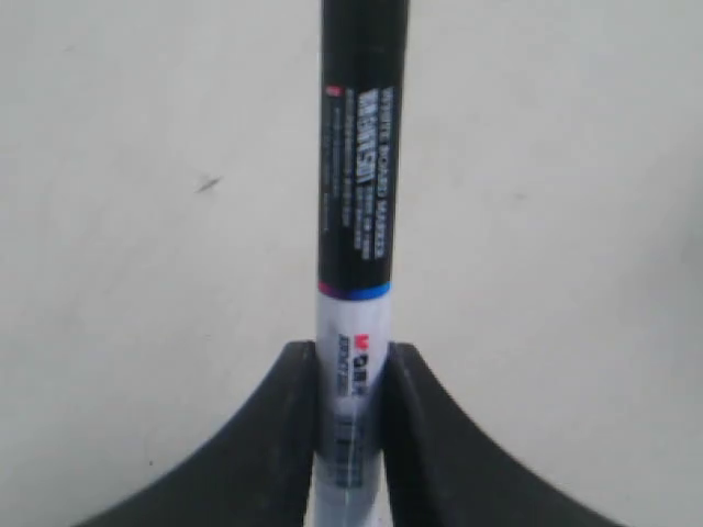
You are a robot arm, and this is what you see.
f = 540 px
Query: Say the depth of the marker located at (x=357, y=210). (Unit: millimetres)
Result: 92 mm
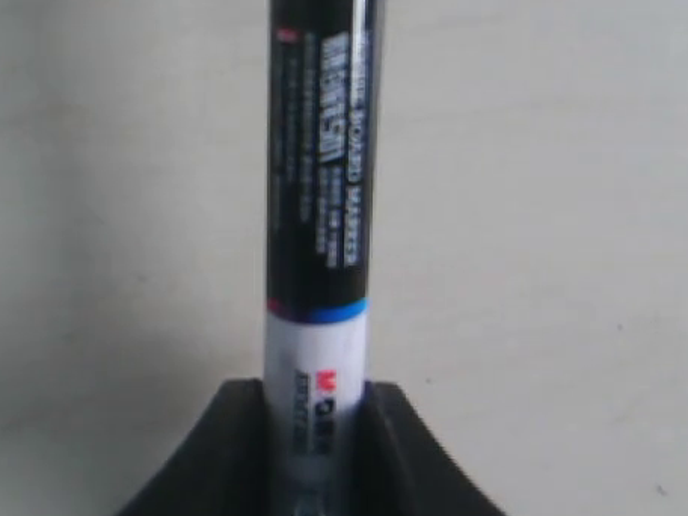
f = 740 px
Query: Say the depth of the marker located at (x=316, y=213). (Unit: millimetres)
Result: 91 mm
